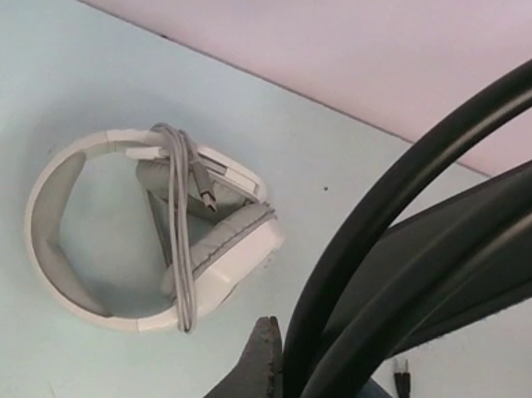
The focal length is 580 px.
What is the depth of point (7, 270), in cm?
47.9
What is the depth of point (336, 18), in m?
0.57
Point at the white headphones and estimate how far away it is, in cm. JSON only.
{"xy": [242, 240], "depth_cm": 46.7}
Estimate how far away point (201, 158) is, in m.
0.48
